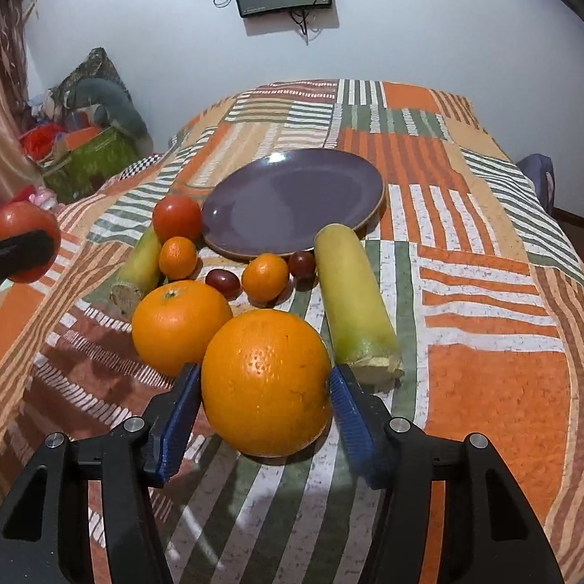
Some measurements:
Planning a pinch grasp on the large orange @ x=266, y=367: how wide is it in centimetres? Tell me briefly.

The true width of the large orange @ x=266, y=367 is 4.9 centimetres.

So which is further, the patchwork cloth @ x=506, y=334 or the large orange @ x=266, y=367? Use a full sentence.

Of the patchwork cloth @ x=506, y=334 and the large orange @ x=266, y=367, the one with the larger depth is the patchwork cloth.

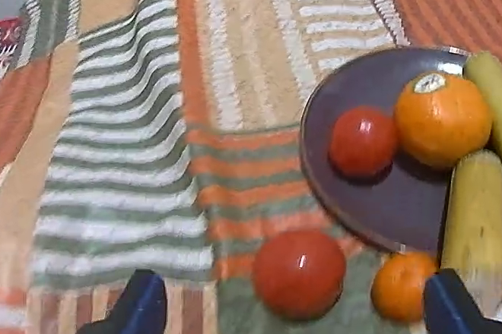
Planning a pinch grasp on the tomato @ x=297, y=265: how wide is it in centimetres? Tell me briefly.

The true width of the tomato @ x=297, y=265 is 4.9 centimetres.

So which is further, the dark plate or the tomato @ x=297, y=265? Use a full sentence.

Of the dark plate and the tomato @ x=297, y=265, the one with the larger depth is the dark plate.

